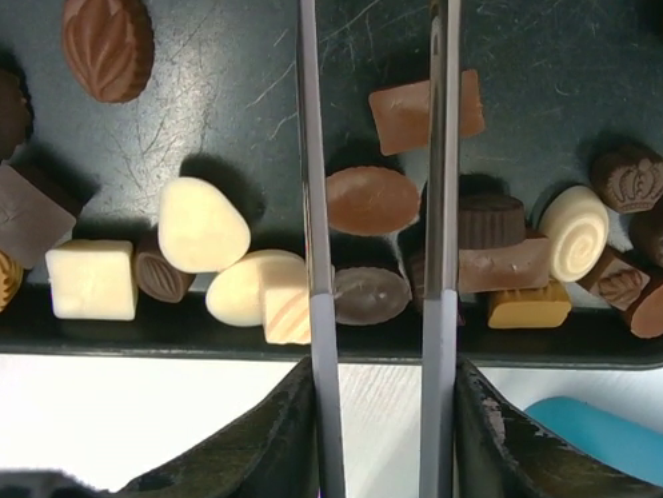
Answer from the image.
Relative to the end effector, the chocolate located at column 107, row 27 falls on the left.
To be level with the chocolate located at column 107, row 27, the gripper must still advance 86 mm.
